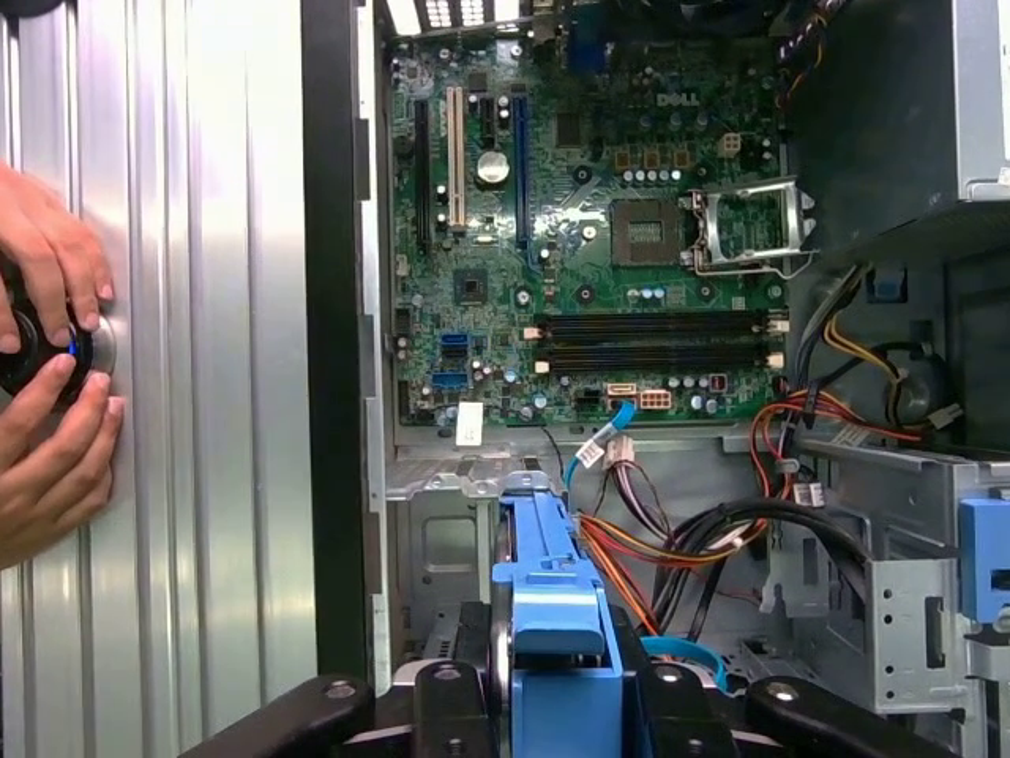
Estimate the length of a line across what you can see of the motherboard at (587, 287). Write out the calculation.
Actual span ~ 21.9 cm
Edge pixels: (586, 72), (589, 423)
Span in the image = sqrt((589 - 586)**2 + (423 - 72)**2) = 351 px
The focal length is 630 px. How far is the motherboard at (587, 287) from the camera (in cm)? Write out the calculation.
Depth = focal length * actual span / span in the image = 630 * 21.9 / 351 = 39.3 cm
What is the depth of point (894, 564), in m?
0.24
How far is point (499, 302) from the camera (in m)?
0.39
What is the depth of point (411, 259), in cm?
38.9
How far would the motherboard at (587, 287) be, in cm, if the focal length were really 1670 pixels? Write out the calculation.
Depth = focal length * actual span / span in the image = 1670 * 21.9 / 351 = 104.2 cm
